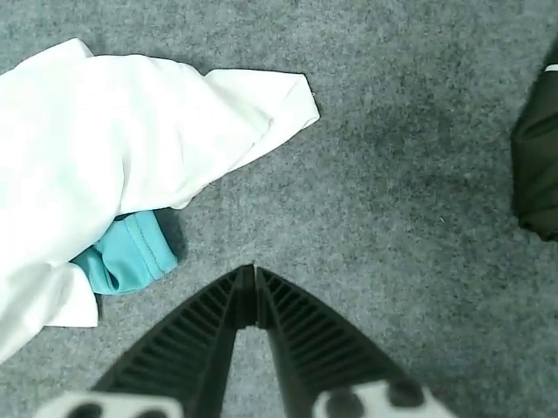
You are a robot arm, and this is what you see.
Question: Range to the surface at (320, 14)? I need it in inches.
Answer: The camera is 9.7 inches from the surface at (320, 14).

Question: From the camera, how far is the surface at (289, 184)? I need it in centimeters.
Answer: I'd say 25.1 centimeters.

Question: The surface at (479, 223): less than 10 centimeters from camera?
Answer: no

